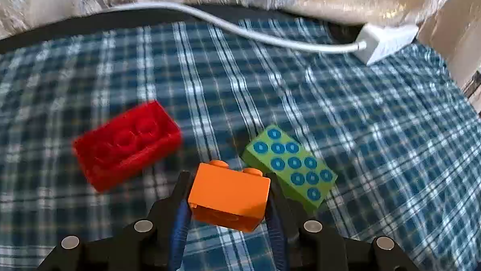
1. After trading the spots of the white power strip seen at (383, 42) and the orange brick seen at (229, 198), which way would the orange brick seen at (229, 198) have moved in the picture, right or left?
Right
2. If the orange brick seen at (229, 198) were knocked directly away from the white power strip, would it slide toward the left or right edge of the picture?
Left
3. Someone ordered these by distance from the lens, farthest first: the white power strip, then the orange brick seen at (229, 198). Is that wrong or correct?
Correct
